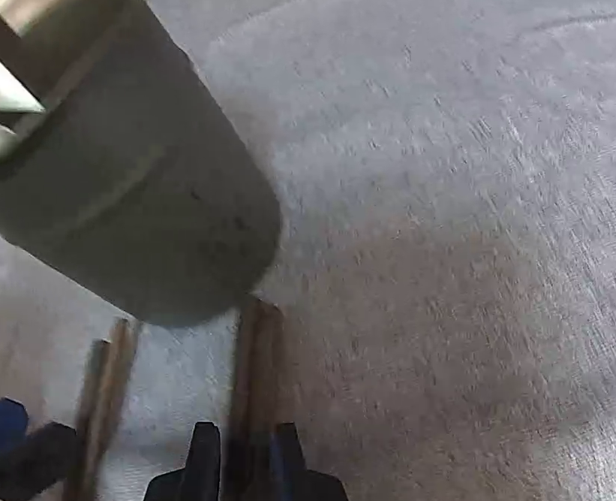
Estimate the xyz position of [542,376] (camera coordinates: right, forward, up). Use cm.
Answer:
(6.9, 11.7, -3.3)

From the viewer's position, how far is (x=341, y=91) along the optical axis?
0.648 feet

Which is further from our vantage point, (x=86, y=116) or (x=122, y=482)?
(x=122, y=482)

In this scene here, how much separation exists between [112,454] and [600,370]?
0.163m

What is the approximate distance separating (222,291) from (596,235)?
126 millimetres

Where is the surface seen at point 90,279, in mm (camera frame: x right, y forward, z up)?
(-62, 123, -7)

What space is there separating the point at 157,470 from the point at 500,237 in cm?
13.6

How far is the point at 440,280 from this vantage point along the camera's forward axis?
14.1 centimetres

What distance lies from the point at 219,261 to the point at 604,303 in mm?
121

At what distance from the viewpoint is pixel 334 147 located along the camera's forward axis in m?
0.181

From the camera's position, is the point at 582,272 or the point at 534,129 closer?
the point at 582,272

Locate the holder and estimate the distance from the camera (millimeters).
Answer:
(129, 182), 101 millimeters

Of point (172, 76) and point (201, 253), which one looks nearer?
point (172, 76)

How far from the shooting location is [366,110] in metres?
0.187

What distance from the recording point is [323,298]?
0.492 ft

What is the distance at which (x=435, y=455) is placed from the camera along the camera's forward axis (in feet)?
0.377

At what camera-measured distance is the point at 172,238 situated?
12.0 centimetres

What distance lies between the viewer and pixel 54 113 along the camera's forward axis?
0.078 m
